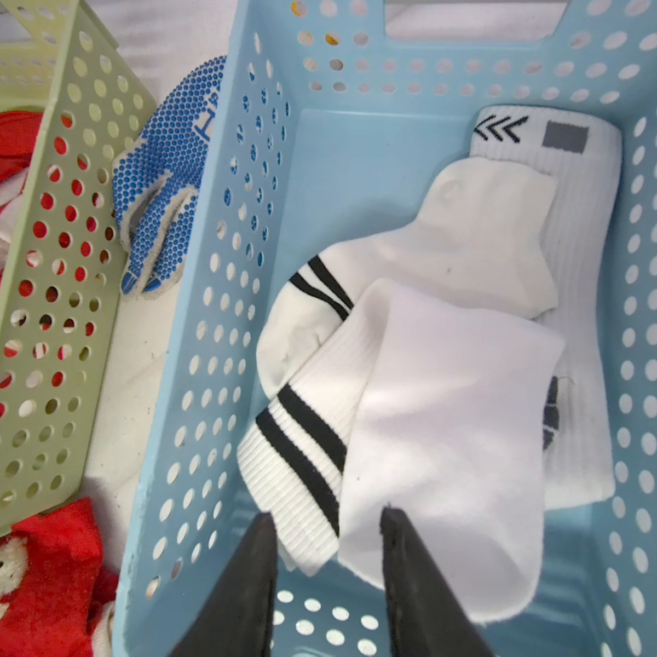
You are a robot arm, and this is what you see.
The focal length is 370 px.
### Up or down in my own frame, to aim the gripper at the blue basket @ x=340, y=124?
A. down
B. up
B

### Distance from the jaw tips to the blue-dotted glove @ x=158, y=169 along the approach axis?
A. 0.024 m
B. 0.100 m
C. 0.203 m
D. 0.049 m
C

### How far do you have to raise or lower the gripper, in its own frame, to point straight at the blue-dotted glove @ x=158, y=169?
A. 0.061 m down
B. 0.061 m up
B

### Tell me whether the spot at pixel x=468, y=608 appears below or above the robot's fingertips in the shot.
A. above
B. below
B

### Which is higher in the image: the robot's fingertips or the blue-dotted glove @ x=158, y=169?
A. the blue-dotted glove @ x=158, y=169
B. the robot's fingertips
A

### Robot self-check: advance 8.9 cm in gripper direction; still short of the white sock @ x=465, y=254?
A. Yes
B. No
A

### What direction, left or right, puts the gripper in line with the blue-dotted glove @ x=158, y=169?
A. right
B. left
B

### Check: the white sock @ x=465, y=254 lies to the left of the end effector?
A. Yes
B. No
B

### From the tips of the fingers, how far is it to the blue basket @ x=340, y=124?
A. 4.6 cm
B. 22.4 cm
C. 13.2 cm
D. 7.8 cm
B

